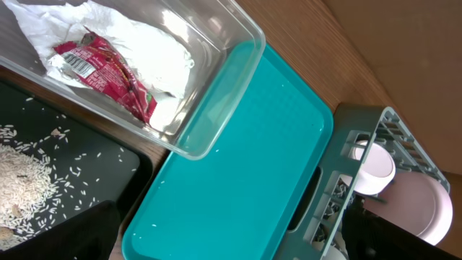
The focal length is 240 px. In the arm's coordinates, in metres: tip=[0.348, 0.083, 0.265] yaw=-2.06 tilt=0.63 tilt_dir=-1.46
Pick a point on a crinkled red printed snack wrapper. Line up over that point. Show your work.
Crinkled red printed snack wrapper: pixel (97, 63)
Where the gripper would land: (131, 134)
Gap right in the image ≈ -0.039 m
Gap up in the image ≈ 0.086 m
Image right, in the arm's axes = (cos(yaw), sin(yaw)) = (cos(-2.06), sin(-2.06)) = (-0.470, -0.883)
Image up, in the arm's axes = (-sin(yaw), cos(yaw)) = (0.883, -0.470)
Move = gap right × image right + gap up × image up = -0.039 × (-0.470, -0.883) + 0.086 × (0.883, -0.470) = (0.094, -0.006) m
Goal = tip + move = (0.348, 0.083) + (0.094, -0.006) = (0.442, 0.077) m
Distance to move = √(0.094² + (-0.006)²) = 0.094 m
Already lined up (within 0.02 m)? 0.094 ≥ 0.02, so no
